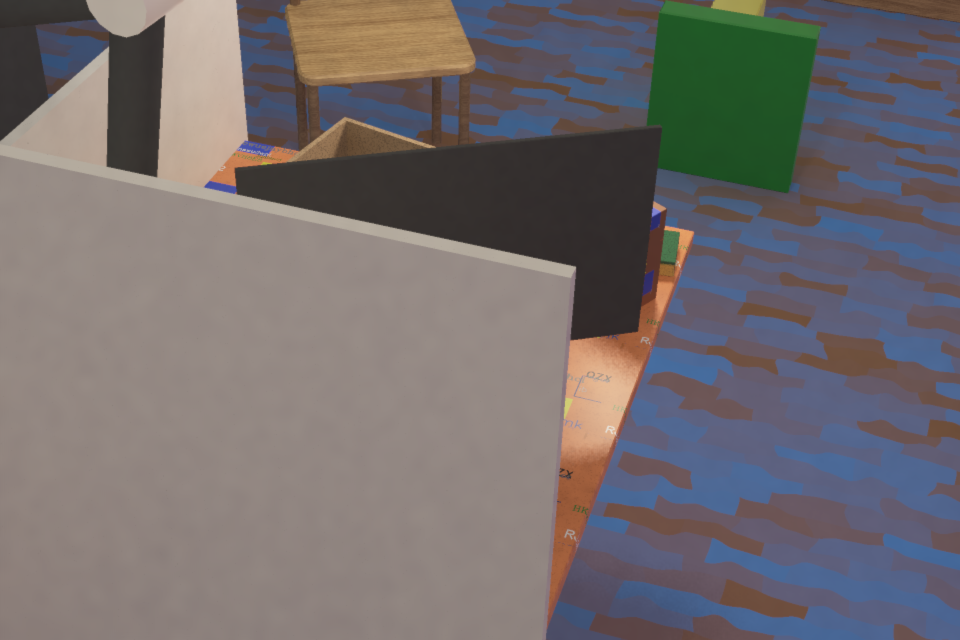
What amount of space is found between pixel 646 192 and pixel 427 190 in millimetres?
311

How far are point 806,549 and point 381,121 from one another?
1915 millimetres

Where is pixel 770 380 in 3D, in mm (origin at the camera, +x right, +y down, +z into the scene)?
(675, 141, 3386)

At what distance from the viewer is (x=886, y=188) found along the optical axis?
4044 millimetres

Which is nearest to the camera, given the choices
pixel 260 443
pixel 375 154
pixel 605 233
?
pixel 260 443

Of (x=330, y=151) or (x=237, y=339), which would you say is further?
(x=330, y=151)

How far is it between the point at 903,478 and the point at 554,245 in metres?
1.445

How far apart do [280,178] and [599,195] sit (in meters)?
0.440

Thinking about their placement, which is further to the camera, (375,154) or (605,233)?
(605,233)

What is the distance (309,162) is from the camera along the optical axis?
1.859 meters

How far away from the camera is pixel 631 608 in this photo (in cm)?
283.8

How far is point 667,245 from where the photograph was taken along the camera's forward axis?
2.482m

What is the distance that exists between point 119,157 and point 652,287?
899 millimetres

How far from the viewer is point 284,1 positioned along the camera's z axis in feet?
15.916

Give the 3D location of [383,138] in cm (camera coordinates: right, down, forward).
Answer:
(-16.5, -31.0, 248.7)

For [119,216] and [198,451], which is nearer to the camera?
[119,216]

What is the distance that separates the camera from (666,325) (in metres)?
3.538

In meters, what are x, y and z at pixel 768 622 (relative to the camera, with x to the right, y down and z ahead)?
(0.558, 0.586, 2.819)

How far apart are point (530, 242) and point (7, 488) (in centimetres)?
78.9

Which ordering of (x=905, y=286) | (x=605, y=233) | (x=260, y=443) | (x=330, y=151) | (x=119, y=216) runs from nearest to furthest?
(x=119, y=216)
(x=260, y=443)
(x=605, y=233)
(x=330, y=151)
(x=905, y=286)

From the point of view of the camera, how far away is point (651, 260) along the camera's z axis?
2.347 meters

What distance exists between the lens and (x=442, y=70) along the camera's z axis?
11.752 feet

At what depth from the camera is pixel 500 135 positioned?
4.214 metres
